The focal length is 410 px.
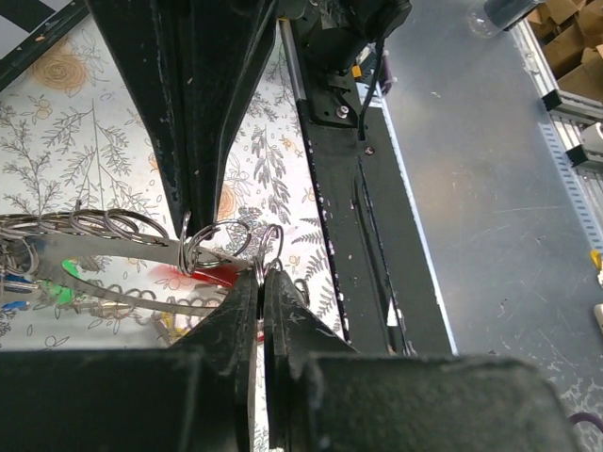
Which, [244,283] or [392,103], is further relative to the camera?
[392,103]

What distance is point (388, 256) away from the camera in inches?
16.75

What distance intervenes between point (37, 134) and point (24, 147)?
1.5 cm

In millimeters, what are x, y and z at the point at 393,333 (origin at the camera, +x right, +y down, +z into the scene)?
(88, 104, 395)

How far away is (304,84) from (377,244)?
0.658 ft

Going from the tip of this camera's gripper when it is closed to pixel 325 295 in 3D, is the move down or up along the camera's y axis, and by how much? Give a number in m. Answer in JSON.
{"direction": "down", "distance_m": 0.044}

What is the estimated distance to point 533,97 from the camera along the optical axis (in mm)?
729

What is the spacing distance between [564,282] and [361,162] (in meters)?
0.34

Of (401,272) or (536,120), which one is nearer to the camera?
(401,272)

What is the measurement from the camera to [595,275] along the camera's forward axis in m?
0.60

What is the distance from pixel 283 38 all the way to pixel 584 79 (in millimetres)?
2785

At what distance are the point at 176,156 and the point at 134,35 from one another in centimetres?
3.2

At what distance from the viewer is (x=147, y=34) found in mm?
87

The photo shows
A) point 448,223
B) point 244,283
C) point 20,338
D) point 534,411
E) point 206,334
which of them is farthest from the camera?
point 448,223

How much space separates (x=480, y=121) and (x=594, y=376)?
0.37m

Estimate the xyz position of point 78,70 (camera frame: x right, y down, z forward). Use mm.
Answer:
(-196, -138, 343)

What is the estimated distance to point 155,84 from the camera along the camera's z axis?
0.10 meters

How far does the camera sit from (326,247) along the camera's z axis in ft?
1.31

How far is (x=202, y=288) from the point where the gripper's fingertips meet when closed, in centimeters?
18.7

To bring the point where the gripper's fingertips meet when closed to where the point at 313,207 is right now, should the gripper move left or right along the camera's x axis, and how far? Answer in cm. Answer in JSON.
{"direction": "right", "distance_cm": 2.4}

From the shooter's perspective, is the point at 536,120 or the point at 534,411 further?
the point at 536,120

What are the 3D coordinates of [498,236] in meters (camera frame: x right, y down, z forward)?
(0.249, 0.014, 0.529)

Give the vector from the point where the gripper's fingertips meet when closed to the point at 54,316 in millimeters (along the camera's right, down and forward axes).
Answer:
(-157, 42, 116)

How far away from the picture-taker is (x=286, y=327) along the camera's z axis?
9.1 centimetres

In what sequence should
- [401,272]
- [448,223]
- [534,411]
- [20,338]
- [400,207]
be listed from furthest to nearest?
[448,223], [400,207], [401,272], [20,338], [534,411]

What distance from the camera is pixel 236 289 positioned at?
119 millimetres

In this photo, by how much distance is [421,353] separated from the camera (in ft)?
1.31
